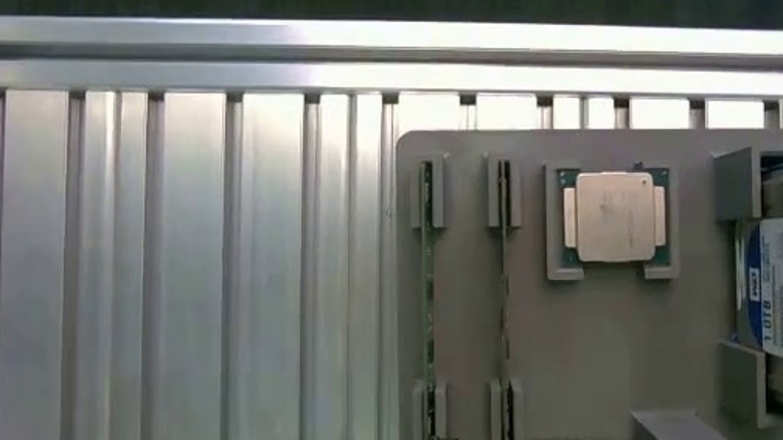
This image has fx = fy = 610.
**Question:** If the photo were rotated 360 degrees, which side would the square silver processor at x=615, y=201 end up on, left or right?
1: left 2: right
**Answer:** 2: right

**Question:** If the camera rolled a half turn around its lens axis, which side of the image would the square silver processor be on, right or left?
1: right 2: left
**Answer:** 2: left

